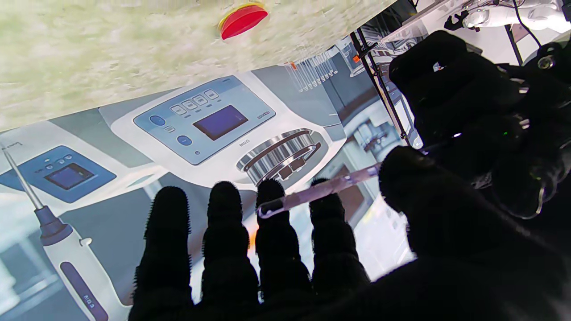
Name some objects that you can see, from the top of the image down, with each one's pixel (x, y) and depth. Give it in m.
- red and yellow cap: [242, 18]; 0.361 m
- black metal stand: [363, 49]; 1.153 m

